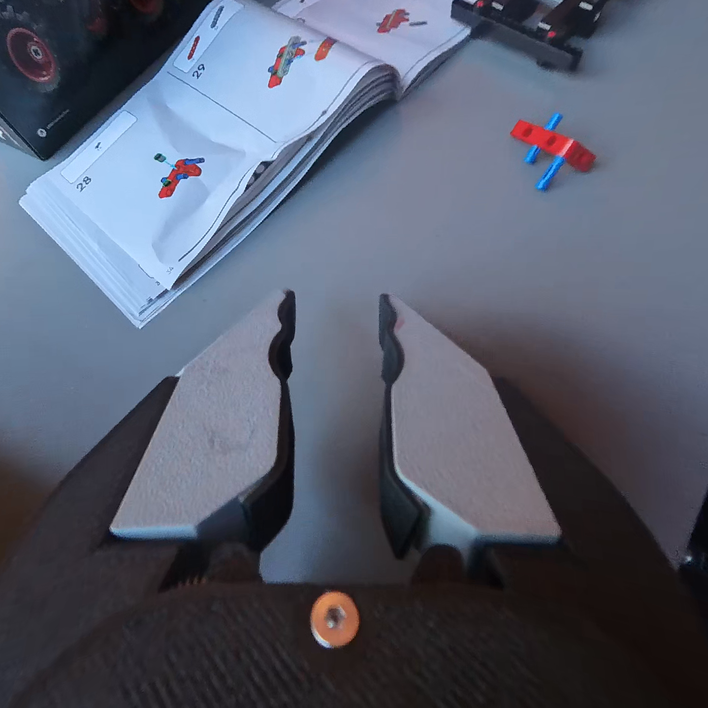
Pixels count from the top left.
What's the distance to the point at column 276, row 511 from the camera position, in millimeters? 74 mm
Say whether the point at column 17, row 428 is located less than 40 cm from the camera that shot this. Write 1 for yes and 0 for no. 1
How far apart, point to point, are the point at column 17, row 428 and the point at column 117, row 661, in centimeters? 17.6 cm
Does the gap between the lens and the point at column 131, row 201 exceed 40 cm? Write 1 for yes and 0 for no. 0
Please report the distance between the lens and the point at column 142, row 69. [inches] 10.3 in
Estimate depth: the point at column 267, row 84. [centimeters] 21.6 cm
